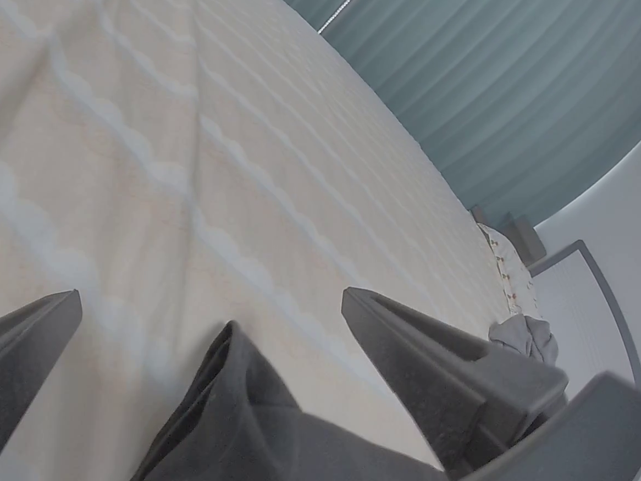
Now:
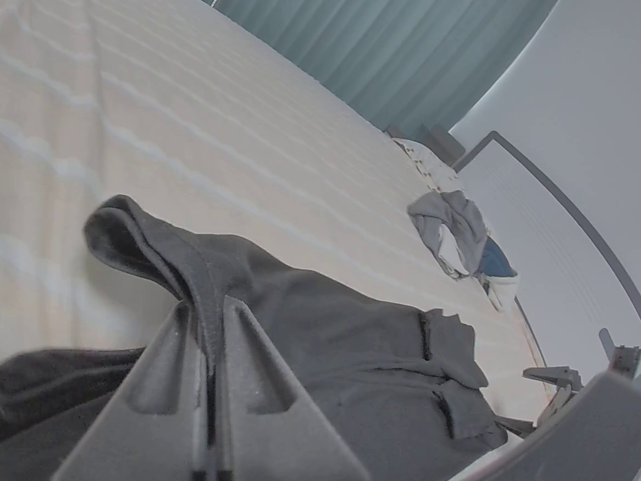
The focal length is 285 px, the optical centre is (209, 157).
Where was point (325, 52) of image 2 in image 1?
[431, 107]
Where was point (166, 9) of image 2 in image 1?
[280, 30]
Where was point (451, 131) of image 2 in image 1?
[537, 227]
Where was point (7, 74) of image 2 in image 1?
[54, 106]
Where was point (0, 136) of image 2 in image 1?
[10, 241]
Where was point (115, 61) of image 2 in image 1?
[221, 101]
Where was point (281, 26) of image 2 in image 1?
[389, 69]
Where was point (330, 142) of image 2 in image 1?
[435, 237]
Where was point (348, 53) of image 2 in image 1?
[454, 115]
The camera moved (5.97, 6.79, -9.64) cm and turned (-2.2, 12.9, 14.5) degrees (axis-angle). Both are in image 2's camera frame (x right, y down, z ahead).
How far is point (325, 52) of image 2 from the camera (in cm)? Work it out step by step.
Match in image 1: (431, 107)
Lens distortion: too large to triangulate
Estimated depth ≈ 147.0 cm
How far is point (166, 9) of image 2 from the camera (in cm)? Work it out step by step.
Match in image 1: (280, 30)
Lens distortion: too large to triangulate
Estimated depth ≈ 69.8 cm
